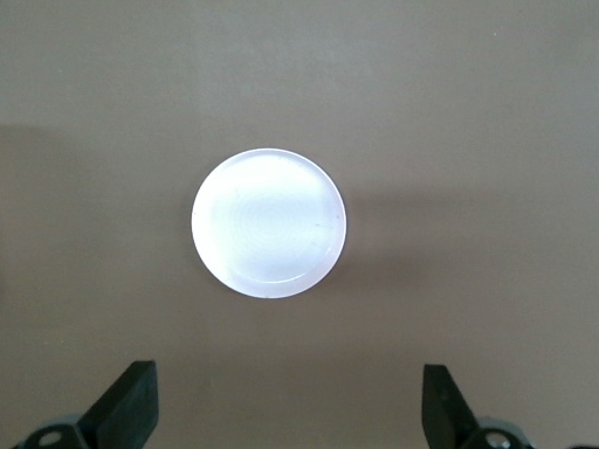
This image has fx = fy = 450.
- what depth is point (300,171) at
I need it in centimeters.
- About 54.5 cm.
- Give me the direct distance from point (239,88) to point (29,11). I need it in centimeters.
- About 24.8 cm.
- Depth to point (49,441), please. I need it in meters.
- About 0.108 m.
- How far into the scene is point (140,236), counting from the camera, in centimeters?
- About 57.3 cm.
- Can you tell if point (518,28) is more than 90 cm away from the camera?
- Nope.
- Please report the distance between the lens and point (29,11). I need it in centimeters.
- About 51.6 cm.
